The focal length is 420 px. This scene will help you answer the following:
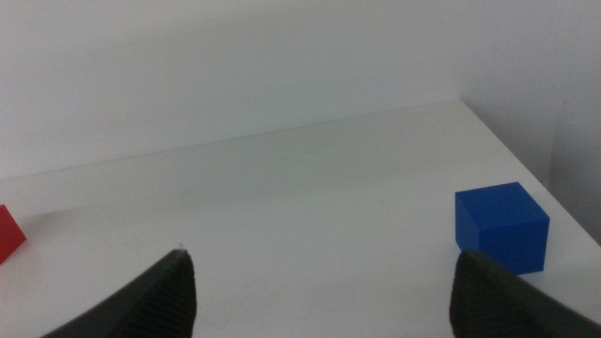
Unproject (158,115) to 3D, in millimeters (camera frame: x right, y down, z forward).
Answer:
(-215, -80, 641)

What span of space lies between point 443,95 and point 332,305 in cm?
40.5

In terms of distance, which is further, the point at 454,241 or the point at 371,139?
the point at 371,139

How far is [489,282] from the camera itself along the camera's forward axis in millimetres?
97

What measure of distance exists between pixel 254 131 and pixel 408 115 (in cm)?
22.9

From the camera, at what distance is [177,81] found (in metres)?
0.61

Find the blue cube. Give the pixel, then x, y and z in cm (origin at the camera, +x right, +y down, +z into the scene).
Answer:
[501,226], at (13.5, 3.9, 28.7)

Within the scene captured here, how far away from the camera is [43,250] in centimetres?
46.5

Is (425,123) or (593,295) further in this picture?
(425,123)

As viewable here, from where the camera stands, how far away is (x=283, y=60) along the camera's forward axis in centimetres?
59.8

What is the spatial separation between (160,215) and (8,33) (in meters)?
0.35

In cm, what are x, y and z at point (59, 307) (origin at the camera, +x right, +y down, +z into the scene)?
(-21.8, 12.6, 38.6)

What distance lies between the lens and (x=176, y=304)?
10.2 centimetres

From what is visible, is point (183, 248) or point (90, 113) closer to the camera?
point (183, 248)

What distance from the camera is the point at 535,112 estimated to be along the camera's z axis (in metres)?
0.63

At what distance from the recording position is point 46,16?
0.57 metres

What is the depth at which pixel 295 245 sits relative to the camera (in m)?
0.40

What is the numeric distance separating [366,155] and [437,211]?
14.3cm
